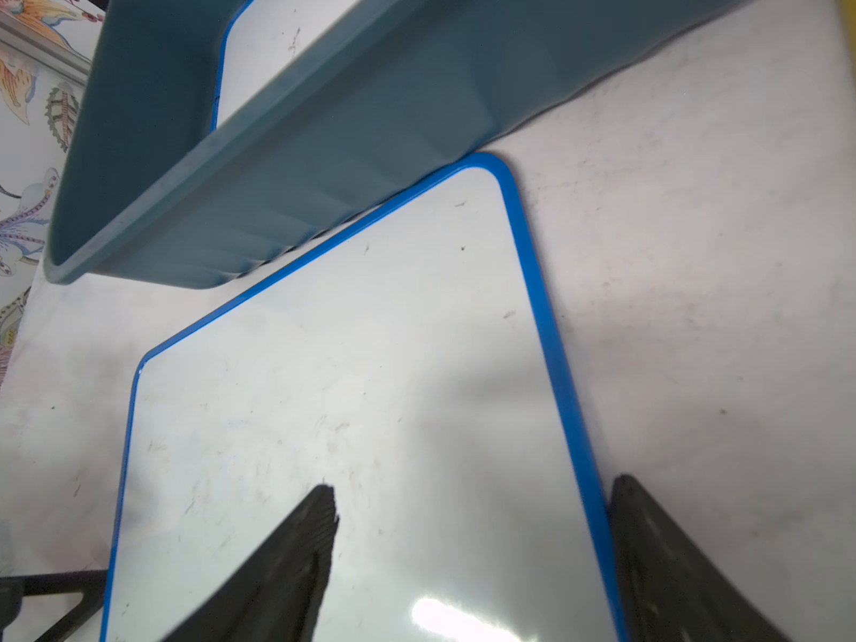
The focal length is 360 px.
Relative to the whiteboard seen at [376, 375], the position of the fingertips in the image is lower.
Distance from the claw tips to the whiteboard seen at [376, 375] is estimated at 69 millimeters.
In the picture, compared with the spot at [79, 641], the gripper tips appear higher.
